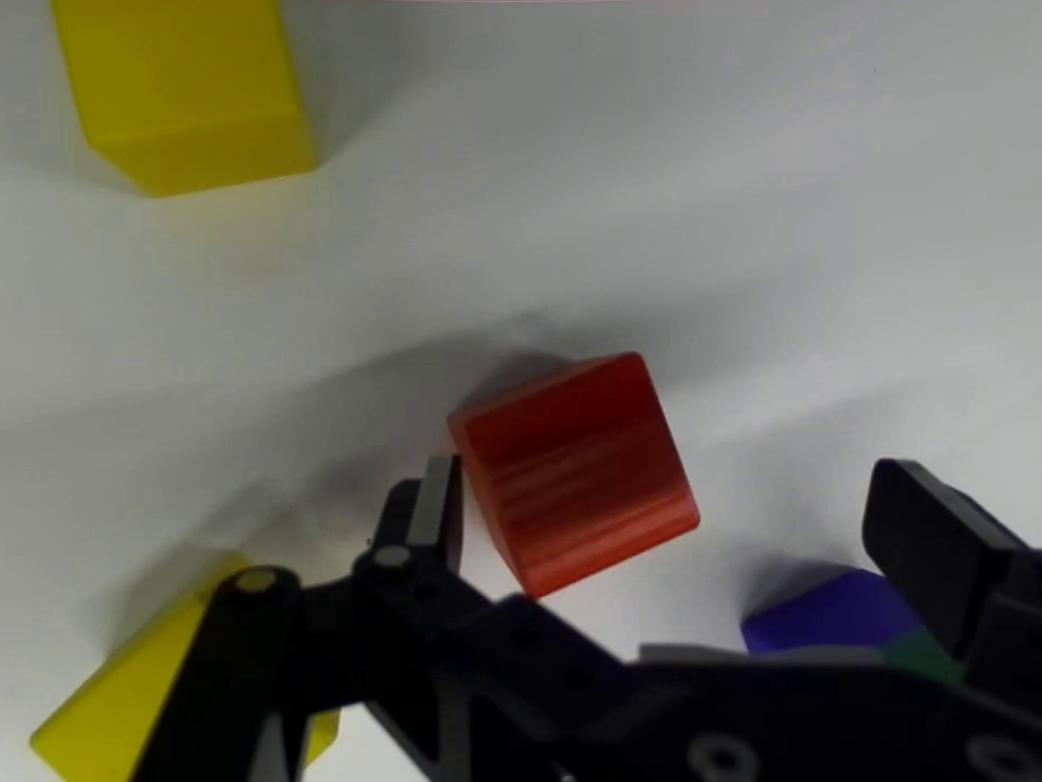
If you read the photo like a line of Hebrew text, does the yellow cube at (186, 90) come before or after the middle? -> after
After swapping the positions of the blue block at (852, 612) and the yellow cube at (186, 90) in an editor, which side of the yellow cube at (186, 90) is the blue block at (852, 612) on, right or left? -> left
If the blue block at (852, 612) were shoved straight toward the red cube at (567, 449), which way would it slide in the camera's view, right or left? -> left
